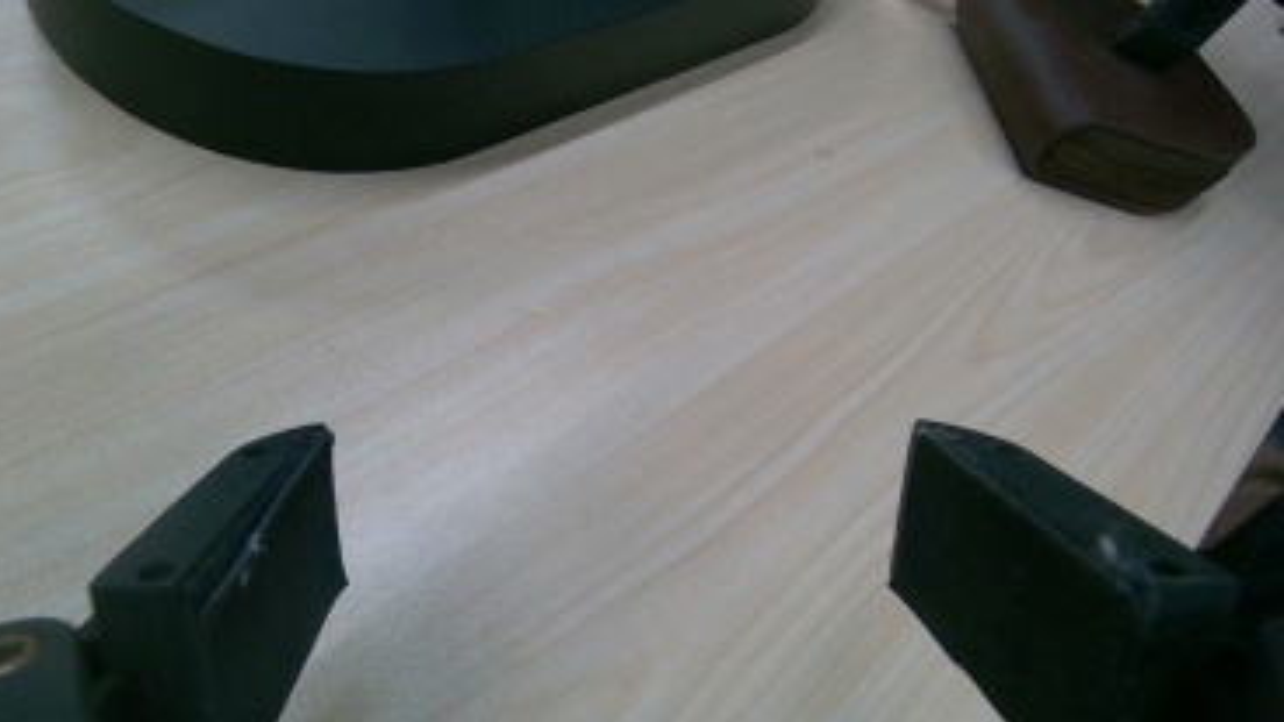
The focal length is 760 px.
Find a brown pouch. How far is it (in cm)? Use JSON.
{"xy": [1128, 130], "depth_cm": 24.7}
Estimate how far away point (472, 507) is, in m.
0.15
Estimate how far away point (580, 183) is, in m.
0.20
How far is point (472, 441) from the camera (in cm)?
15.7
